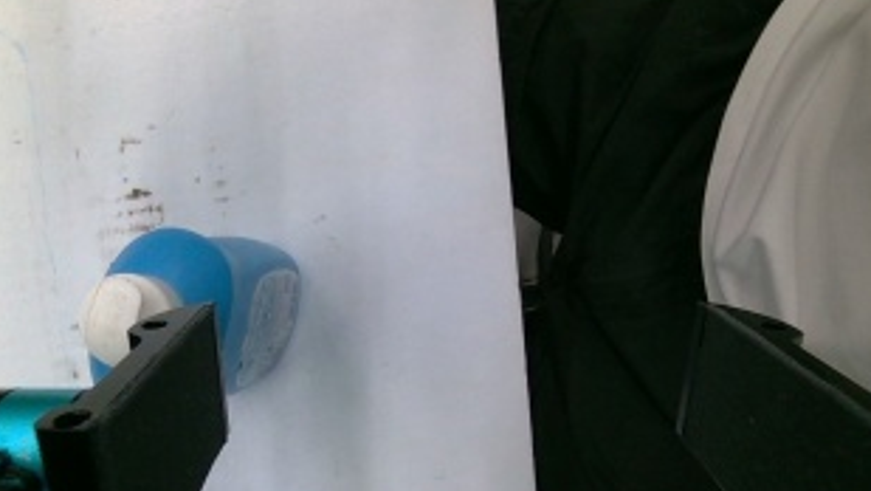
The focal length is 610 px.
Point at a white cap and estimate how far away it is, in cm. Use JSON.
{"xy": [128, 297], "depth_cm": 19.7}
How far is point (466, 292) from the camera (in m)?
0.395
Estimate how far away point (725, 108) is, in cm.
38.4
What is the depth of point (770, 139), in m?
0.355
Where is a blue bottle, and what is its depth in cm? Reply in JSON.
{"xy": [178, 269], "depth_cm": 22.5}
